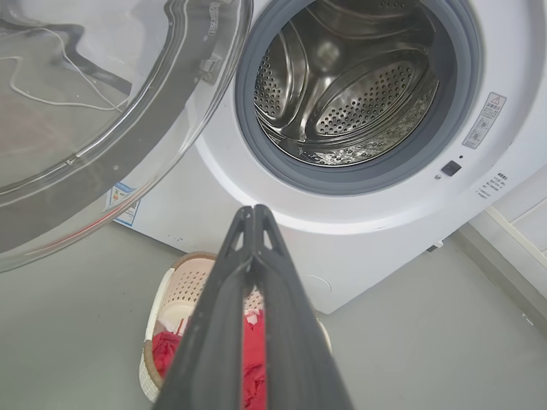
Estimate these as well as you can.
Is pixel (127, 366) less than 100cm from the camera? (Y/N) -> Y.
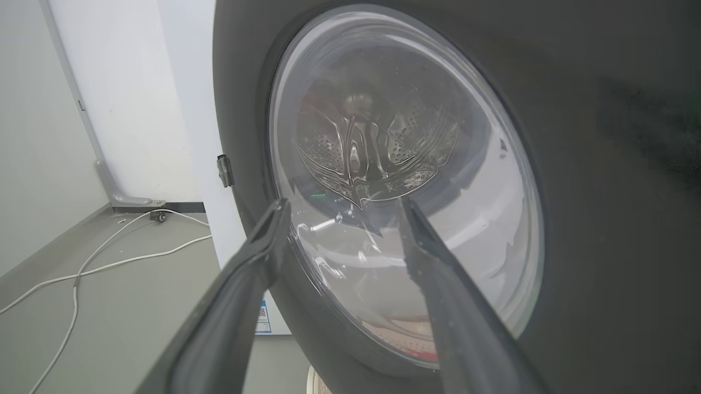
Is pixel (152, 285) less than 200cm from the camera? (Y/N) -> Y.
